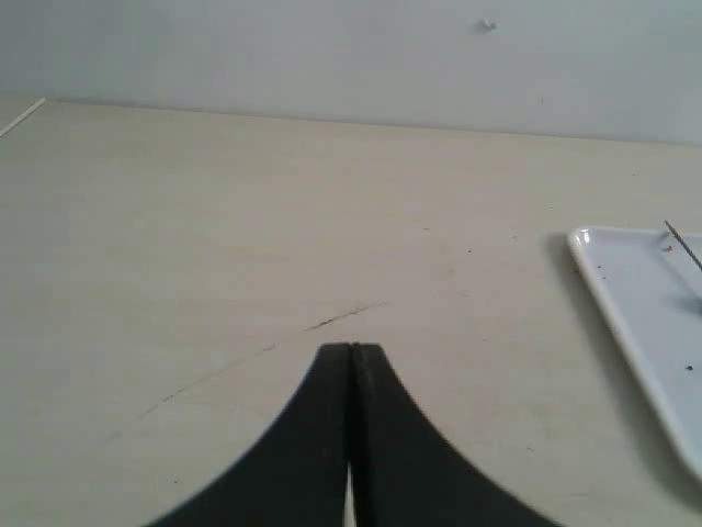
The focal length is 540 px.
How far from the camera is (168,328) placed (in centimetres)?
38.2

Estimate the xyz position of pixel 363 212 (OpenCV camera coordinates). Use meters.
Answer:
(0.015, -0.027, 0.527)

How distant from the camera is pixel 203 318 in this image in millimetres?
393

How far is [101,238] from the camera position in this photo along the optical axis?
462 millimetres

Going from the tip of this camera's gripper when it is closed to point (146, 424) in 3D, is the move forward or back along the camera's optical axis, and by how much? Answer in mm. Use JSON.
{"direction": "forward", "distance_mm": 199}

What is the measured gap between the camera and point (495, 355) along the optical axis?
38.1 centimetres

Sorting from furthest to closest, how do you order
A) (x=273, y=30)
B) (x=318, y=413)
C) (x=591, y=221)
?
(x=273, y=30) → (x=591, y=221) → (x=318, y=413)

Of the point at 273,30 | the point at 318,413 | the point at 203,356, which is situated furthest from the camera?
the point at 273,30

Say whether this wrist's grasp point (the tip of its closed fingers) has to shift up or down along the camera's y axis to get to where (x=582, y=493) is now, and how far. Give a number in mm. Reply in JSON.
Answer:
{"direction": "down", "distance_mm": 108}

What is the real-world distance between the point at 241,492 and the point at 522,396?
0.322m

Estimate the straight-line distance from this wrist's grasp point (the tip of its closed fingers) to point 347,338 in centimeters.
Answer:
26.9

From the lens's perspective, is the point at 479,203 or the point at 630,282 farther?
the point at 479,203

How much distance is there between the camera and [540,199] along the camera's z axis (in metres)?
0.572

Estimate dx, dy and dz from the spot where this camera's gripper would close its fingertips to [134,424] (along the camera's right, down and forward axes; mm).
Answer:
(-127, 76, 199)

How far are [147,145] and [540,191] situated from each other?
0.440 meters

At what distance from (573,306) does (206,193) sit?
350 millimetres

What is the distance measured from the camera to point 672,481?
0.308m

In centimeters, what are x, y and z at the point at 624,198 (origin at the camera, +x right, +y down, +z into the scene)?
(29.5, -4.4, 58.2)

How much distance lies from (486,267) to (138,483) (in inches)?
12.14

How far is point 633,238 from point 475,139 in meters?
0.246

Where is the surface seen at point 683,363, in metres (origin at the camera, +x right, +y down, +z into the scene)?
(0.236, 0.087, 0.383)

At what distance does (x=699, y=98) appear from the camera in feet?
2.189

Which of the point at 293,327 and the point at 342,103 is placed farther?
the point at 342,103

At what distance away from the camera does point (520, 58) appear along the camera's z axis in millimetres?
641

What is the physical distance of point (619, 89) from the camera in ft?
2.173

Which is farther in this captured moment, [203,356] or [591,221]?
[591,221]

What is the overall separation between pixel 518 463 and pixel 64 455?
0.834 feet
